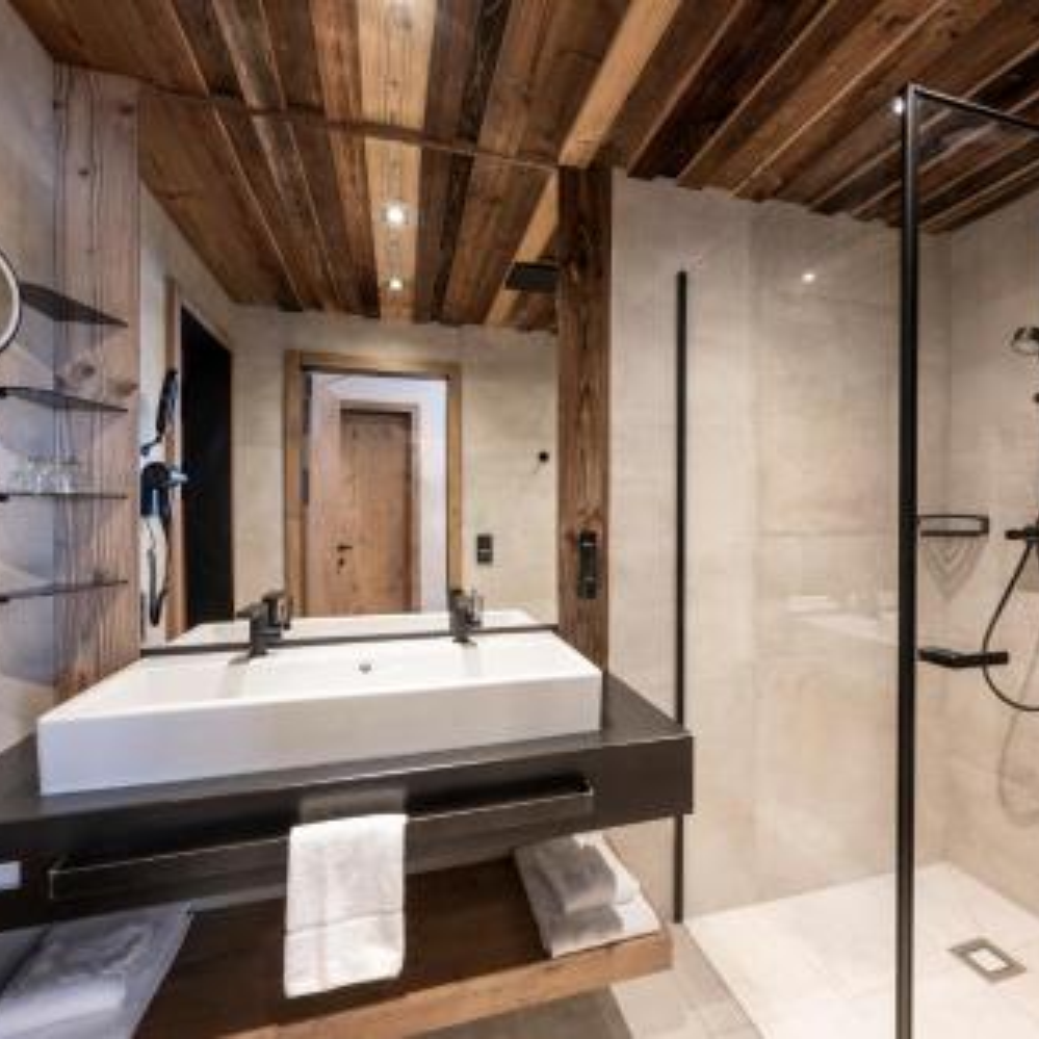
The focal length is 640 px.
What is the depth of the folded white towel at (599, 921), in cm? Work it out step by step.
Edges: (531, 914), (656, 915)
Physical size ≈ 26.2 cm
Size in the image = √((656 − 531)² + (915 − 914)²) = 125 px
Distance from the camera = focal length × physical size ÷ size in the image = 640 × 26.2 ÷ 125 = 134.1 cm
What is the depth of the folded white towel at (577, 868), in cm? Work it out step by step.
Edges: (521, 873), (630, 873)
Physical size ≈ 24.1 cm
Size in the image = 630 − 521 = 109 px
Distance from the camera = focal length × physical size ÷ size in the image = 640 × 24.1 ÷ 109 = 141.5 cm
